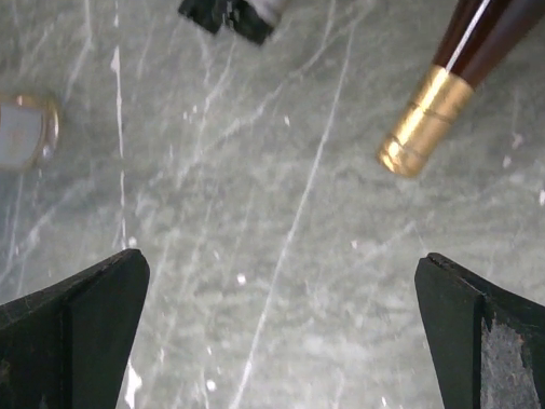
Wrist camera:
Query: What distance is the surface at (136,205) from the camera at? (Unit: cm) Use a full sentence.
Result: From the viewpoint of this photo, the surface at (136,205) is 42.2 cm away.
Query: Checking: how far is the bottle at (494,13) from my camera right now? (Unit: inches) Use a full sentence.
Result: The camera is separated from the bottle at (494,13) by 9.2 in.
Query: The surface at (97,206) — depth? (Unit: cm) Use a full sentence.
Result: The z-distance from the camera to the surface at (97,206) is 44.0 cm.
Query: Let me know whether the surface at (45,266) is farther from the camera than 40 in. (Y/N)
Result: N
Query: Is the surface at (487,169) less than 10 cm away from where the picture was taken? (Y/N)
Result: N
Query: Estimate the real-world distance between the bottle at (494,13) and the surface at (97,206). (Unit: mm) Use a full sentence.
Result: The estimated distance from the surface at (97,206) to the bottle at (494,13) is 358 mm.
